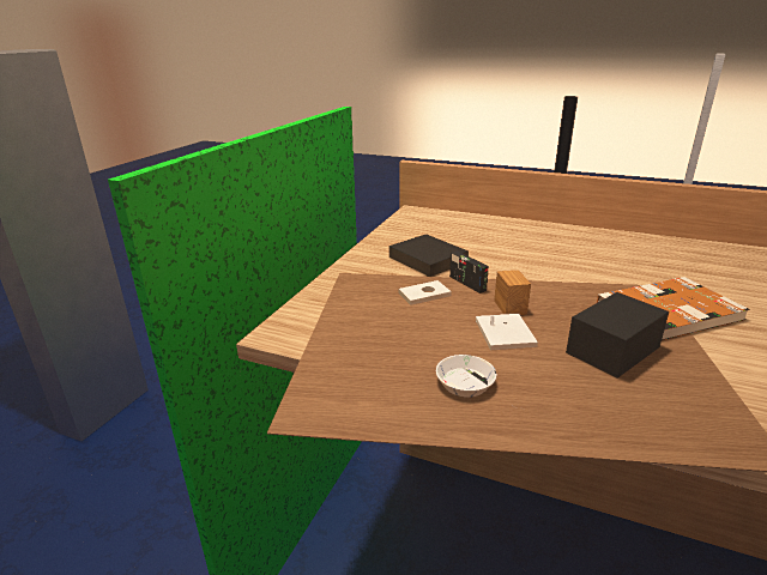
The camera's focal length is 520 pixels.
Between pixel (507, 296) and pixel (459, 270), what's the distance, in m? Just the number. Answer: 0.137
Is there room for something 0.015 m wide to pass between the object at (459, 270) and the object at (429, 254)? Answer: Yes
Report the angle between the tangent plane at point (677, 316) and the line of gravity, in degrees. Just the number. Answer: 90
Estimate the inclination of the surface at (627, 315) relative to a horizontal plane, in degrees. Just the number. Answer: 0
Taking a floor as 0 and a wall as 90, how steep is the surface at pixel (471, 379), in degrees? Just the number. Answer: 0
